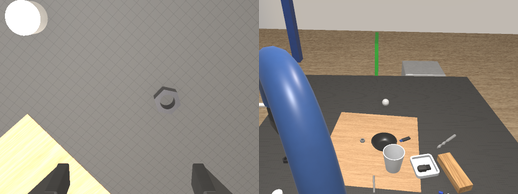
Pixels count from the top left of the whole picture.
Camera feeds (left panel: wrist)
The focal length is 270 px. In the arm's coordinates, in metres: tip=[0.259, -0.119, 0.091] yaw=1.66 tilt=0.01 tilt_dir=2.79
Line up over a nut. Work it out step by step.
Nut: pixel (170, 106)
Where the gripper would land: (131, 107)
Error right in the image ≈ 0.044 m
Error up in the image ≈ 0.004 m
Image right, in the arm's axes = (cos(yaw), sin(yaw)) = (cos(1.66), sin(1.66)) = (-0.089, 0.996)
Image up, in the arm's axes = (-sin(yaw), cos(yaw)) = (-0.996, -0.089)
Move = error right × image right + error up × image up = 0.044 × (-0.089, 0.996) + 0.004 × (-0.996, -0.089) = (-0.008, 0.043) m
Goal = tip + move = (0.259, -0.119) + (-0.008, 0.043) = (0.251, -0.076) m
Distance to move = √((-0.008)² + 0.043²) = 0.044 m
Already lined up (within 0.02 m)? 0.044 ≥ 0.02, so no
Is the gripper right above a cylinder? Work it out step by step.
Cylinder: pixel (25, 17)
Where the gripper would land: (131, 107)
Error right in the image ≈ -0.101 m
Error up in the image ≈ 0.098 m
Image right, in the arm's axes = (cos(yaw), sin(yaw)) = (cos(1.66), sin(1.66)) = (-0.089, 0.996)
Image up, in the arm's axes = (-sin(yaw), cos(yaw)) = (-0.996, -0.089)
Move = error right × image right + error up × image up = -0.101 × (-0.089, 0.996) + 0.098 × (-0.996, -0.089) = (-0.089, -0.109) m
Goal = tip + move = (0.259, -0.119) + (-0.089, -0.109) = (0.170, -0.228) m
Distance to move = √((-0.089)² + (-0.109)²) = 0.141 m
Lined up (within 0.02 m)? 0.141 ≥ 0.02, so no
